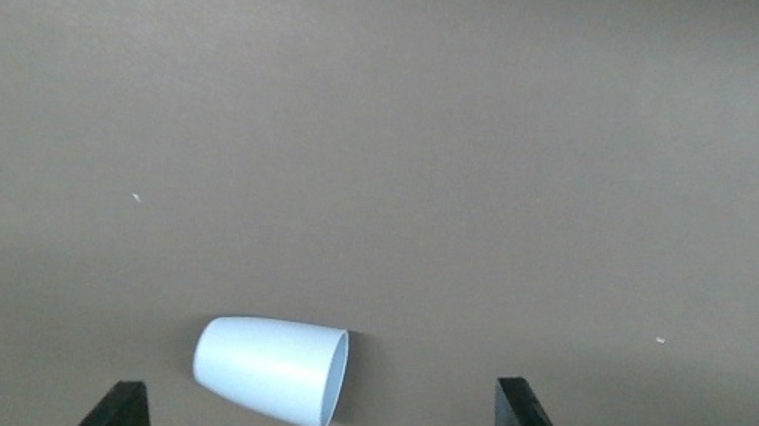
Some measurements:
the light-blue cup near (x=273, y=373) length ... 120 millimetres
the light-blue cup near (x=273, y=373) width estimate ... 68 millimetres
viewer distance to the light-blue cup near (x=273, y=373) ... 436 millimetres
